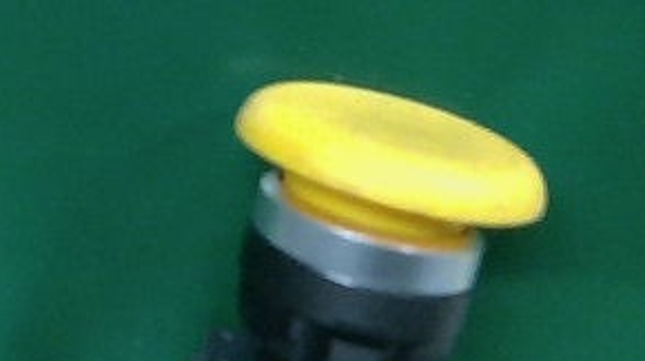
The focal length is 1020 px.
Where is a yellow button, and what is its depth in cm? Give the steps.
Position in the image: (382, 164)
Edge pixels: (237, 125), (543, 209)
Size in pixels = √((543 − 237)² + (209 − 125)²) = 317 px
Actual size ≈ 4.0 cm
Depth = focal length × actual size ÷ size in pixels = 1020 × 4.0 ÷ 317 = 12.9 cm
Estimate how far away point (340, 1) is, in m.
0.142
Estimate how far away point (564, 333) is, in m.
0.149
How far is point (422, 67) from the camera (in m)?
0.143
